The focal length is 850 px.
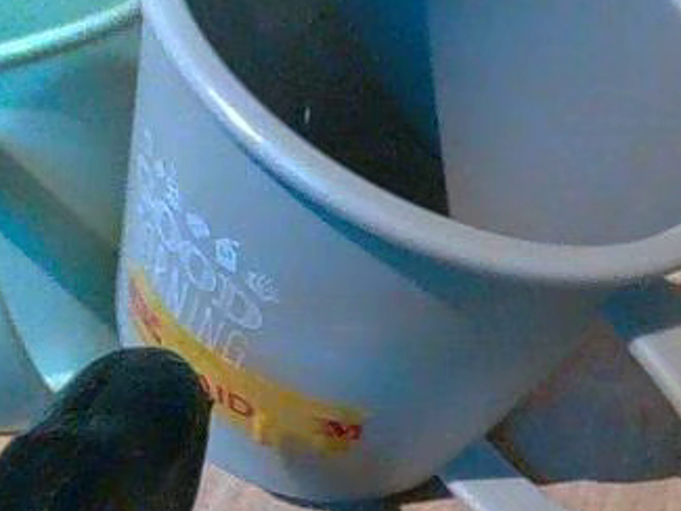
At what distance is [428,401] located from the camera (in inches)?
4.35

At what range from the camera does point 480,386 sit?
110mm

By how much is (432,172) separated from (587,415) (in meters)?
0.055

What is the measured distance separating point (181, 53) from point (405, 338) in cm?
4.0

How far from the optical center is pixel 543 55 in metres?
0.138

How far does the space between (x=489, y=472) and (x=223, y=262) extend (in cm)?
6.2

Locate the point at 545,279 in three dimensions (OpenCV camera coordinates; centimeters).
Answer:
(2.1, 0.2, 8.6)

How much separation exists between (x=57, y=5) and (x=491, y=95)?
112mm

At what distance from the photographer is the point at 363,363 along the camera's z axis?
4.08 inches

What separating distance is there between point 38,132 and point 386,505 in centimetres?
9.0

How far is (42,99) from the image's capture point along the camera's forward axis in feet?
0.508

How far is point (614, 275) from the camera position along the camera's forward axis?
0.087 metres

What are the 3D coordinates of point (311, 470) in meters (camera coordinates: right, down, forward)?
(-0.004, 0.033, 0.127)

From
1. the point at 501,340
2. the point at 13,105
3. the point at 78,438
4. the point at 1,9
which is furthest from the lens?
the point at 1,9

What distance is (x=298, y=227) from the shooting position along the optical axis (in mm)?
91

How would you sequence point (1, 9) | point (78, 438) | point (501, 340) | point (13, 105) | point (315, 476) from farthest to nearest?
1. point (1, 9)
2. point (13, 105)
3. point (315, 476)
4. point (501, 340)
5. point (78, 438)

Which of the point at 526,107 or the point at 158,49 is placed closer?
the point at 158,49

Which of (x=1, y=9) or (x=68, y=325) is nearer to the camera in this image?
(x=68, y=325)

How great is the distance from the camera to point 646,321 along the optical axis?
103mm

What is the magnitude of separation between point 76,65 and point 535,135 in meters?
0.082

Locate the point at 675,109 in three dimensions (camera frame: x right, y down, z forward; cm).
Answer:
(4.7, -2.0, 11.6)

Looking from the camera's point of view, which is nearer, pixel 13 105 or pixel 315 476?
pixel 315 476

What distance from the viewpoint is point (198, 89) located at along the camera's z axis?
0.282ft
